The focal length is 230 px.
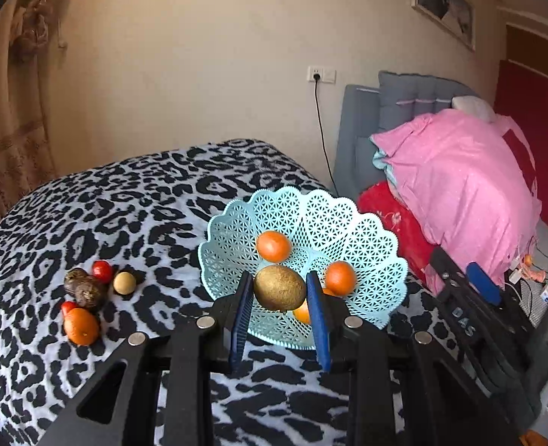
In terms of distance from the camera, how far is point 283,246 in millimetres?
266

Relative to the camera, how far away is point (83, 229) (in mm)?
282

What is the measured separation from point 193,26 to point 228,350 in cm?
127.2

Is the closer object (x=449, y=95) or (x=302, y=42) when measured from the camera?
(x=302, y=42)

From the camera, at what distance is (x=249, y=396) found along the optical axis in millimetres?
160

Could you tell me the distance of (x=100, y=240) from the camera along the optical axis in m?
0.27

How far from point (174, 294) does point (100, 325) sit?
10.1 cm

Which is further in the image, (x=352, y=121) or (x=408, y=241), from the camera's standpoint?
(x=352, y=121)

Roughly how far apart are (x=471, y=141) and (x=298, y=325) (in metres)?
1.17

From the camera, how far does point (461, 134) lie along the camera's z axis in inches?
32.40

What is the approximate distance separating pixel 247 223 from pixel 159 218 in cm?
14.2

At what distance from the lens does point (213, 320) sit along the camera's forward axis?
0.252 ft

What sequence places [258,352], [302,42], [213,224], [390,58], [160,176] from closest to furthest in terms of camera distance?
1. [258,352]
2. [213,224]
3. [160,176]
4. [302,42]
5. [390,58]

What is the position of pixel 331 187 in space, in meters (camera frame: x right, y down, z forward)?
(0.396, -0.241, 1.555)

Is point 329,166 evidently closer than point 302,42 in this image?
No

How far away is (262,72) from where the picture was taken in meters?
1.03

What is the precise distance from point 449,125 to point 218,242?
1320mm

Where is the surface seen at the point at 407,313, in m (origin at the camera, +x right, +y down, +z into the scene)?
(0.156, 0.107, 0.226)

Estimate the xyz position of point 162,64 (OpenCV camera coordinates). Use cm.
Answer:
(-54.8, -76.1, 84.5)

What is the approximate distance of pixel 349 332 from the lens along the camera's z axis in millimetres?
72

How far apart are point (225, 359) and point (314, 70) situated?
1380 millimetres

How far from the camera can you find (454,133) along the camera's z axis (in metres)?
0.86

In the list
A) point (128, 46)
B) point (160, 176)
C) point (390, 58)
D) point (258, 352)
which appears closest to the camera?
point (258, 352)
